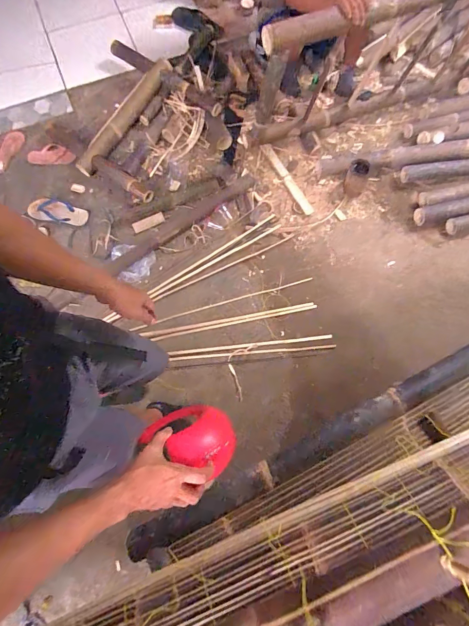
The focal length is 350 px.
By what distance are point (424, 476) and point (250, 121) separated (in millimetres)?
1713

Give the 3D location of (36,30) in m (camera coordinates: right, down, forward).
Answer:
(-1.072, -1.525, 1.886)

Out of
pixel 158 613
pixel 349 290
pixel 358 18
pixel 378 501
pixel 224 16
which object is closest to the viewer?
pixel 158 613

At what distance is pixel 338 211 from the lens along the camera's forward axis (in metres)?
1.68

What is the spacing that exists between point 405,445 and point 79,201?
65.97 inches

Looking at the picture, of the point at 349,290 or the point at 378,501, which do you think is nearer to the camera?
the point at 378,501

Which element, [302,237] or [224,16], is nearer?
[302,237]

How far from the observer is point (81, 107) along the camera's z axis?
70.68 inches

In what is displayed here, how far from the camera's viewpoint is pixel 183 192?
169.2 centimetres

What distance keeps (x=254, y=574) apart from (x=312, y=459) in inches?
12.79

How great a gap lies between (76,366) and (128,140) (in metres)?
1.50

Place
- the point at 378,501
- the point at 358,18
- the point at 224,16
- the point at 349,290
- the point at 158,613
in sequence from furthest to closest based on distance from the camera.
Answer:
the point at 224,16 → the point at 349,290 → the point at 358,18 → the point at 378,501 → the point at 158,613

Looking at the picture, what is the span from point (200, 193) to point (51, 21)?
4.281 ft

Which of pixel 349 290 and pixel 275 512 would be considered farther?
pixel 349 290

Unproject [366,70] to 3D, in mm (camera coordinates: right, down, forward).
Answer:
(723, -1333, 1917)

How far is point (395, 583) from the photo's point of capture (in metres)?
0.44

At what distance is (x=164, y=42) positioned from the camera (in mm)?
1878

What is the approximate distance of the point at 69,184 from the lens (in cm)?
167.5

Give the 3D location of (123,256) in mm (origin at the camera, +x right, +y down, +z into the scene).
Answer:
(-498, -253, 1568)

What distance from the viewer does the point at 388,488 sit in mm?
890

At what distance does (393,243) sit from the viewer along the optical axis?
1.65m

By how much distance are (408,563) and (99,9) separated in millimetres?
2670

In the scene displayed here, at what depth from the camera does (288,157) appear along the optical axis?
69.36 inches
